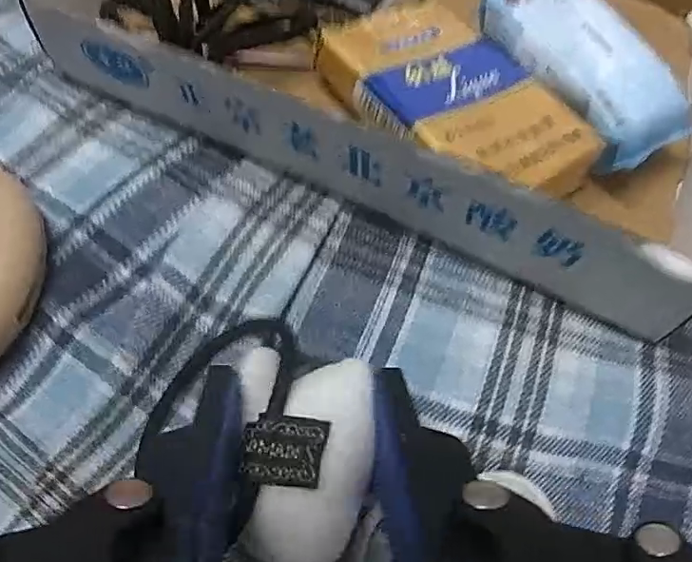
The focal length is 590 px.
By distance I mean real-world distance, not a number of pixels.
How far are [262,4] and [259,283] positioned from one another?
11.5 cm

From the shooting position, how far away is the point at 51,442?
0.435 feet

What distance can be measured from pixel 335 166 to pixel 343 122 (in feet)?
0.072

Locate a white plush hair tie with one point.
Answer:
(309,494)

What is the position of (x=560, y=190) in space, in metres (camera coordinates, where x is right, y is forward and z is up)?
(0.066, 0.168, 0.026)

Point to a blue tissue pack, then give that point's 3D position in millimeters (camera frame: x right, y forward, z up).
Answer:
[585,70], at (78, 168, 66)

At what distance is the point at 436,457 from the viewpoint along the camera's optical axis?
95mm

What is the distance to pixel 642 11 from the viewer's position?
231mm

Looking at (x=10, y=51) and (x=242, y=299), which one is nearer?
(x=242, y=299)

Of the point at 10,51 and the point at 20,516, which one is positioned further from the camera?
the point at 10,51

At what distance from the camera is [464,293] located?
16.2 centimetres

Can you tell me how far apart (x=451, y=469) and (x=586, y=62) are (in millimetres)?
141

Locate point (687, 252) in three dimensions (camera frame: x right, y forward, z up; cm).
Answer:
(10.2, 15.2, 0.6)

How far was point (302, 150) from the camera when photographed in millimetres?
162

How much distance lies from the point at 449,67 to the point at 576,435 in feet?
0.389

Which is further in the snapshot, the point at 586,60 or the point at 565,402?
the point at 586,60

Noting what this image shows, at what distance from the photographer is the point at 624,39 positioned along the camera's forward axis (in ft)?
0.569

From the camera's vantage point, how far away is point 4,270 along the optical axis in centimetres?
14.1

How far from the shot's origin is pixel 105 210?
0.560 feet

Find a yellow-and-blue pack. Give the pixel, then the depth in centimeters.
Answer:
(461, 99), 17.1 centimeters
